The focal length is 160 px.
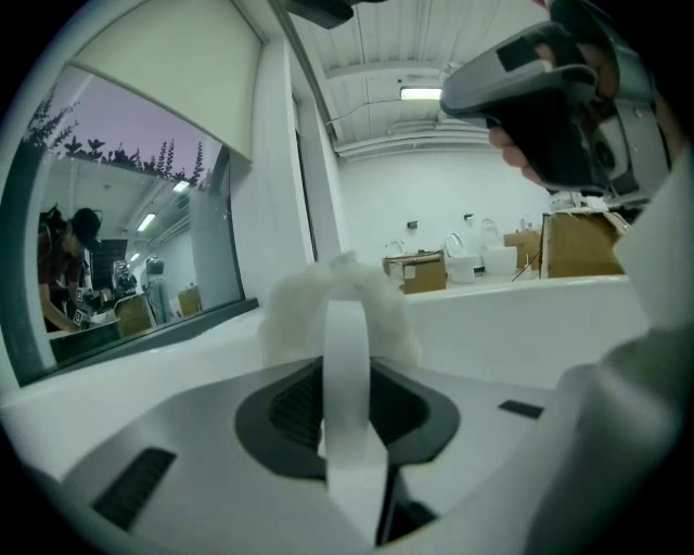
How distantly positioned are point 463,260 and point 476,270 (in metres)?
0.842

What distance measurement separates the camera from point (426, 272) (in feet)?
3.831

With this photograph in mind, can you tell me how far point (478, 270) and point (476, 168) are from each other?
1.993 m

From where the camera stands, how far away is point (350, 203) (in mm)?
2754

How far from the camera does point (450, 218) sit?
2.539 m

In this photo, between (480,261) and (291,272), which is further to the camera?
(480,261)

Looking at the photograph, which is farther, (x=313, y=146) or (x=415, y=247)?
(x=415, y=247)

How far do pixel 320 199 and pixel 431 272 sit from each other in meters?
1.126

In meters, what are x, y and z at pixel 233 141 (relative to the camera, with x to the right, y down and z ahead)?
(-0.444, -0.535, 0.463)

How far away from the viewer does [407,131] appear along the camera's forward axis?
215.0 cm

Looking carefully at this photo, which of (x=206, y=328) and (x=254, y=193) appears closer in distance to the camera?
(x=206, y=328)

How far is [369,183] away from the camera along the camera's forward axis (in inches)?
105.50

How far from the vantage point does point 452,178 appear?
8.027 feet

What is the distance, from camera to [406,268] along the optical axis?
1194mm

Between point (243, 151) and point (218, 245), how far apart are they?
1.452 ft

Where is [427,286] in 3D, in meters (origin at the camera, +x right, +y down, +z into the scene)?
(0.631, 0.081, 1.188)

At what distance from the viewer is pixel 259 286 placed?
0.677 meters
